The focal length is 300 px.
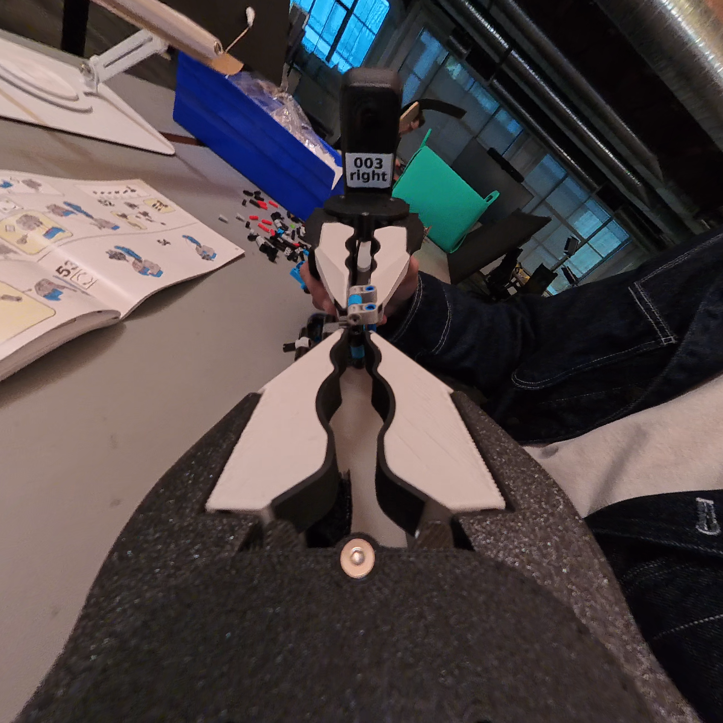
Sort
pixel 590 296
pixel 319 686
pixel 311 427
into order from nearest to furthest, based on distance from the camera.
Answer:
pixel 319 686
pixel 311 427
pixel 590 296

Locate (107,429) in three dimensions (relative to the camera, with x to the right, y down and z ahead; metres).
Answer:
(-0.135, 0.036, 0.161)

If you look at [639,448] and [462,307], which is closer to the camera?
[639,448]

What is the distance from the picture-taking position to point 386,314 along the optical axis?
0.343m

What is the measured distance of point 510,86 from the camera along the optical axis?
4.846m

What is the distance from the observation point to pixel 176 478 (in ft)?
0.225

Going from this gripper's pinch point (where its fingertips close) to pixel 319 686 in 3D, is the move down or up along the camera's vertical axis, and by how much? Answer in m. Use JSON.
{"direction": "down", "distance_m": 0.056}

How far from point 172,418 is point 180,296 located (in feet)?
0.387

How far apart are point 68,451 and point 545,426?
1.326 feet

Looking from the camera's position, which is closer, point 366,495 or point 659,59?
point 366,495

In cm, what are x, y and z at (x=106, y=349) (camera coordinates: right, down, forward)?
(-15.8, -0.7, 18.8)

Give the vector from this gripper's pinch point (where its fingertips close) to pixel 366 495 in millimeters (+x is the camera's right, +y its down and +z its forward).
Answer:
(4, 118, 81)

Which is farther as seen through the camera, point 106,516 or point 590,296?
point 590,296

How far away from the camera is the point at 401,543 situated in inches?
8.77

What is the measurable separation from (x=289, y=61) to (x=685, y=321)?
4396mm

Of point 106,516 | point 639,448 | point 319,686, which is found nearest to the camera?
point 319,686

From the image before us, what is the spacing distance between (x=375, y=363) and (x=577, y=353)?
11.95 inches

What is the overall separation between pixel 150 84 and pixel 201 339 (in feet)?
2.015

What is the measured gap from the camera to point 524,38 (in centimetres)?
391.3

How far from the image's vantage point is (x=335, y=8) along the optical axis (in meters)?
4.786

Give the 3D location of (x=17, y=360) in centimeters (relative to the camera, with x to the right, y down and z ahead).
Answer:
(-16.7, -0.1, 14.8)

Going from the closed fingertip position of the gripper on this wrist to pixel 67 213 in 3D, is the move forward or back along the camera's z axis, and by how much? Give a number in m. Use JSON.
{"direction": "forward", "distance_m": 0.069}

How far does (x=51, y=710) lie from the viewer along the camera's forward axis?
0.130 ft

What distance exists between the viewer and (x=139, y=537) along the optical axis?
5.8cm

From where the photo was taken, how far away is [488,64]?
16.024 ft

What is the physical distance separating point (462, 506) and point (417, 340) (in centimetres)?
31.4

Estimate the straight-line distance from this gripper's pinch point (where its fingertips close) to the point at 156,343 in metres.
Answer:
0.154
